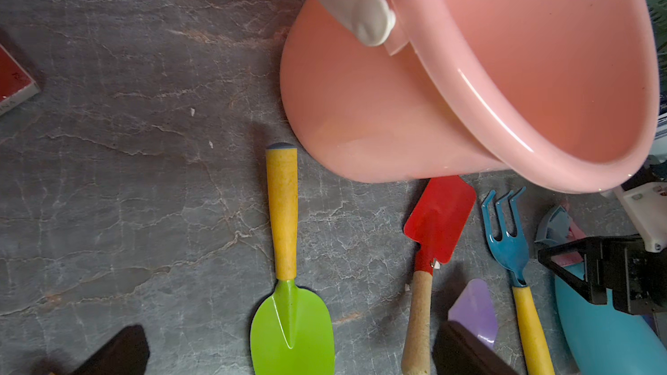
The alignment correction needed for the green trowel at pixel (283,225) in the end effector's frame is 0.6 centimeters to the left and 5.7 centimeters down.
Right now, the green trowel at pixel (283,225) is 14.2 centimeters from the gripper tips.
